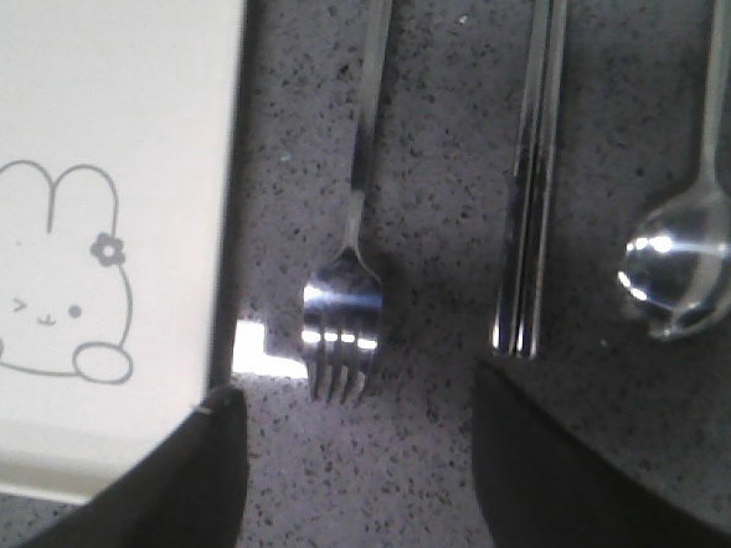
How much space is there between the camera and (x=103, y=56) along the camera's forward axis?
7.92 inches

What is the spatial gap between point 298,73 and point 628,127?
0.349 ft

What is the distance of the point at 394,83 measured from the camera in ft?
0.65

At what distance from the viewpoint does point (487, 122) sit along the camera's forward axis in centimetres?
19.7

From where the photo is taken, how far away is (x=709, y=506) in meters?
0.20

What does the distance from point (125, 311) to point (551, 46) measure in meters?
0.16

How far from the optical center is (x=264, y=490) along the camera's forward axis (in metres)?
0.21

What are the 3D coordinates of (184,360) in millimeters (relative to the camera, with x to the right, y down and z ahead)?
(-61, 29, 204)

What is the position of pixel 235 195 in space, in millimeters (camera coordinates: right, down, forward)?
(-43, -26, 202)

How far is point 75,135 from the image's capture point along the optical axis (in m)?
0.20

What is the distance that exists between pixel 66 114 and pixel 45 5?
1.46 inches

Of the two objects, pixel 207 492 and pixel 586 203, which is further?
pixel 586 203

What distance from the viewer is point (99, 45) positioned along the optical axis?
0.20 metres

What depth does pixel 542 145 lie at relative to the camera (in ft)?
0.64

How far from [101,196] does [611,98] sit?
168 mm

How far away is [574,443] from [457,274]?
11.2cm

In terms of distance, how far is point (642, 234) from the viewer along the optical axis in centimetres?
19.5

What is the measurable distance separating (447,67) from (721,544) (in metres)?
0.16

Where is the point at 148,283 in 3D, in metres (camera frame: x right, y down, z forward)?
(-0.073, 0.003, 0.203)

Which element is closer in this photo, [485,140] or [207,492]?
[207,492]
